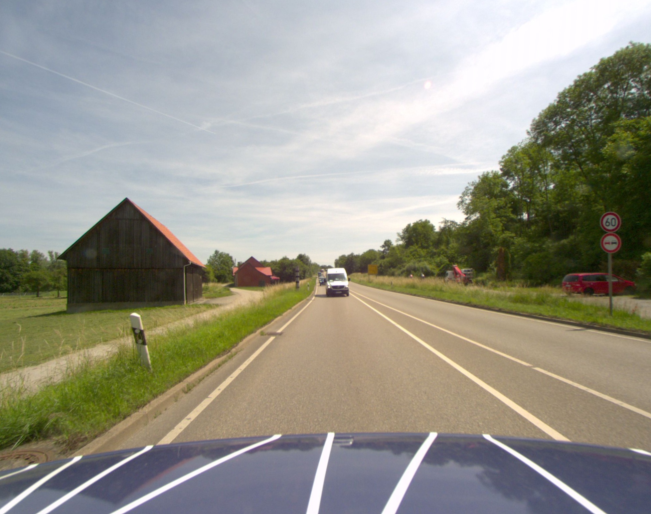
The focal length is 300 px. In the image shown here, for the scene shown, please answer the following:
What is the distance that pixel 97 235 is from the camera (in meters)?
29.8

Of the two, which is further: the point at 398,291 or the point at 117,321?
the point at 398,291

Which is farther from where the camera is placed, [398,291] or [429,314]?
[398,291]

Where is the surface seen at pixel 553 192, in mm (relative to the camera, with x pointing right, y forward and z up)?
(40518, 54034, 11183)

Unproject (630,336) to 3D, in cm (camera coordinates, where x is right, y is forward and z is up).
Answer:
(740, 703, -193)

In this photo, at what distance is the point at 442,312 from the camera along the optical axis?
44.4 ft

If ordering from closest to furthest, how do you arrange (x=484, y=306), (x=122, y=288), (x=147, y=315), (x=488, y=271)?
(x=484, y=306), (x=147, y=315), (x=122, y=288), (x=488, y=271)

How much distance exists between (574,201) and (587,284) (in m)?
39.9

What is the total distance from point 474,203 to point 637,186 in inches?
1023

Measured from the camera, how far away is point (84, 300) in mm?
28978

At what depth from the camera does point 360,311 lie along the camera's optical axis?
15.1m

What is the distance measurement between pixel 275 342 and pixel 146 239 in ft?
95.9

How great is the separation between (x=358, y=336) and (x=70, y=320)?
26.5 metres

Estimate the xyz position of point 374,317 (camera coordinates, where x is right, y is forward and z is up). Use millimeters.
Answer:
(2064, 12454, -2570)

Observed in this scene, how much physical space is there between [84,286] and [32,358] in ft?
70.5

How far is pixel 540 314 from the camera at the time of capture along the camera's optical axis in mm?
10372

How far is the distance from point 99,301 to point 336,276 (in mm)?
22936

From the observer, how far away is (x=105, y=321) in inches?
860

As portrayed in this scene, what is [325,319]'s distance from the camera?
12335mm

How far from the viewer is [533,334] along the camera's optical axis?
8243 mm

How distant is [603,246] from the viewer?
8.66 m

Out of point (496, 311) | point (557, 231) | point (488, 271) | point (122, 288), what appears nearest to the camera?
point (496, 311)

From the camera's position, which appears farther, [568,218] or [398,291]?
[568,218]
